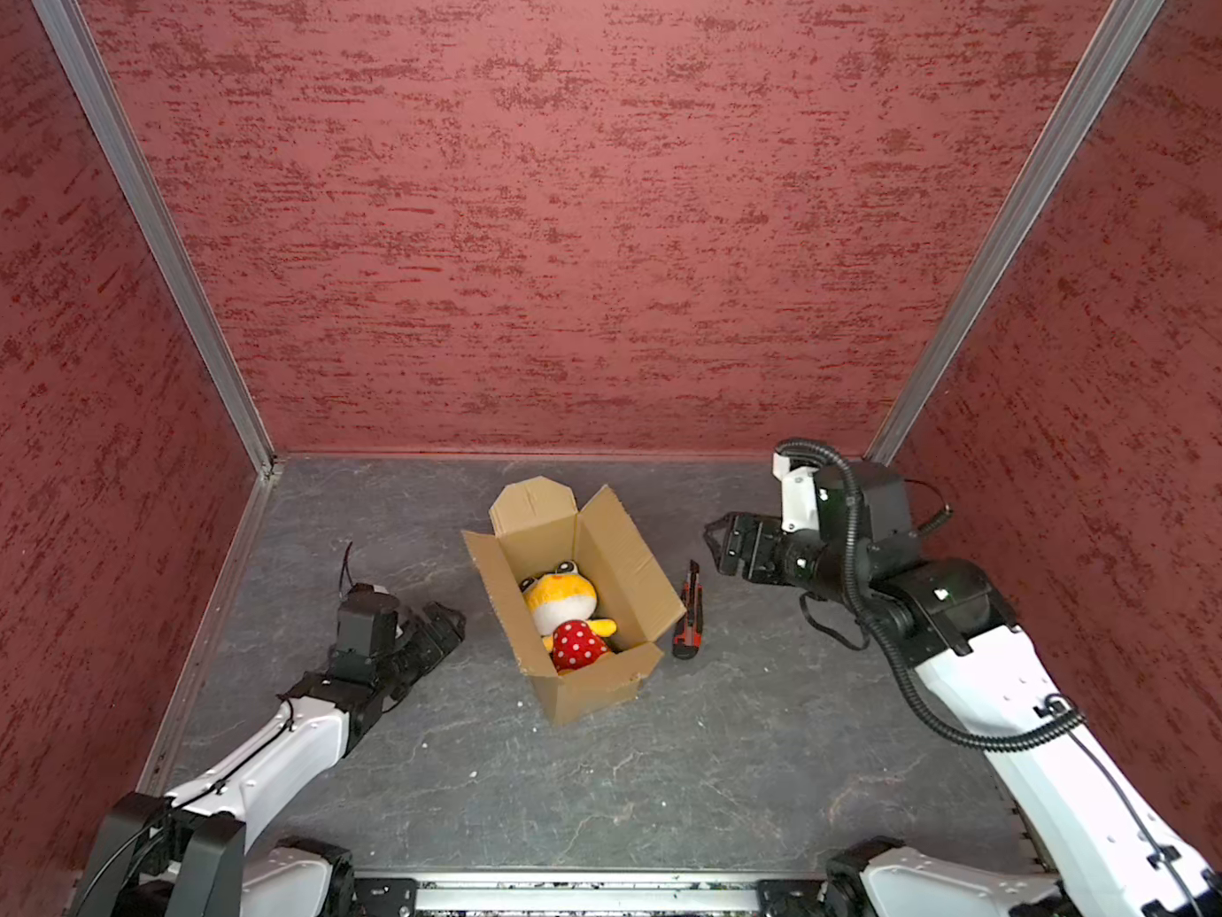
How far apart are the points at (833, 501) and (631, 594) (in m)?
0.360
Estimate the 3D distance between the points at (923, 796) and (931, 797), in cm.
1.0
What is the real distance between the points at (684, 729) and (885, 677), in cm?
32.2
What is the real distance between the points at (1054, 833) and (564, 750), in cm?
56.3
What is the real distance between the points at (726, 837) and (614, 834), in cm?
14.2
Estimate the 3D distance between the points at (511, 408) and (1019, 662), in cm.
87.5
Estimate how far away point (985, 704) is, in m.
0.446
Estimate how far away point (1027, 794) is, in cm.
44.0
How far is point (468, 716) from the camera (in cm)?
91.2
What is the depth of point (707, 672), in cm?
95.9
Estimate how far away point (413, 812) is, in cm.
83.1
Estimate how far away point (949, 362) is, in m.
1.063
